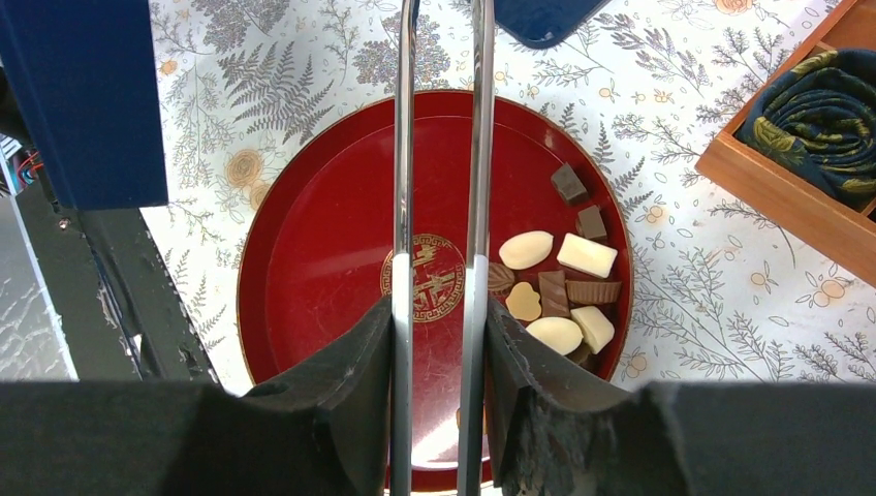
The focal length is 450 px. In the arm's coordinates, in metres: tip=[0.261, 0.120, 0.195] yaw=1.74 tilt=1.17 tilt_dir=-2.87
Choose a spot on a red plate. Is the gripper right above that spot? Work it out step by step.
Red plate: at (314, 271)
Spot straight below the gripper: (439, 308)
Error right in the image ~ -0.156 m
Error up in the image ~ 0.067 m
Image right, in the arm's axes = (cos(yaw), sin(yaw)) = (cos(1.74), sin(1.74)) = (-0.168, 0.986)
Image up, in the arm's axes = (-sin(yaw), cos(yaw)) = (-0.986, -0.168)
Move = error right * image right + error up * image up = -0.156 * (-0.168, 0.986) + 0.067 * (-0.986, -0.168) = (-0.040, -0.165) m
Target = tip + move = (0.261, 0.120) + (-0.040, -0.165) = (0.221, -0.045) m
Length of the move = sqrt((-0.040)**2 + (-0.165)**2) = 0.170 m
Lined up (within 0.02 m)? 0.170 >= 0.02, so no
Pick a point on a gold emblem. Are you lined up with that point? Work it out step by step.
Gold emblem: at (439, 264)
Spot straight below the gripper: (439, 308)
Error right in the image ~ -0.047 m
Error up in the image ~ 0.066 m
Image right, in the arm's axes = (cos(yaw), sin(yaw)) = (cos(1.74), sin(1.74)) = (-0.168, 0.986)
Image up, in the arm's axes = (-sin(yaw), cos(yaw)) = (-0.986, -0.168)
Move = error right * image right + error up * image up = -0.047 * (-0.168, 0.986) + 0.066 * (-0.986, -0.168) = (-0.057, -0.057) m
Target = tip + move = (0.261, 0.120) + (-0.057, -0.057) = (0.204, 0.063) m
Length of the move = sqrt((-0.057)**2 + (-0.057)**2) = 0.081 m
Lined up (within 0.02 m)? 0.081 >= 0.02, so no
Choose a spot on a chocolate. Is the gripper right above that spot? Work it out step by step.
Chocolate: at (570, 188)
Spot straight below the gripper: (439, 308)
Error right in the image ~ 0.055 m
Error up in the image ~ 0.107 m
Image right, in the arm's axes = (cos(yaw), sin(yaw)) = (cos(1.74), sin(1.74)) = (-0.168, 0.986)
Image up, in the arm's axes = (-sin(yaw), cos(yaw)) = (-0.986, -0.168)
Move = error right * image right + error up * image up = 0.055 * (-0.168, 0.986) + 0.107 * (-0.986, -0.168) = (-0.115, 0.036) m
Target = tip + move = (0.261, 0.120) + (-0.115, 0.036) = (0.146, 0.156) m
Length of the move = sqrt((-0.115)**2 + 0.036**2) = 0.121 m
Lined up (within 0.02 m)? 0.121 >= 0.02, so no
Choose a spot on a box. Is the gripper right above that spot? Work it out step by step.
Box: at (838, 227)
Spot straight below the gripper: (439, 308)
Error right in the image ~ 0.205 m
Error up in the image ~ 0.062 m
Image right, in the arm's axes = (cos(yaw), sin(yaw)) = (cos(1.74), sin(1.74)) = (-0.168, 0.986)
Image up, in the arm's axes = (-sin(yaw), cos(yaw)) = (-0.986, -0.168)
Move = error right * image right + error up * image up = 0.205 * (-0.168, 0.986) + 0.062 * (-0.986, -0.168) = (-0.096, 0.192) m
Target = tip + move = (0.261, 0.120) + (-0.096, 0.192) = (0.165, 0.312) m
Length of the move = sqrt((-0.096)**2 + 0.192**2) = 0.215 m
Lined up (within 0.02 m)? 0.215 >= 0.02, so no
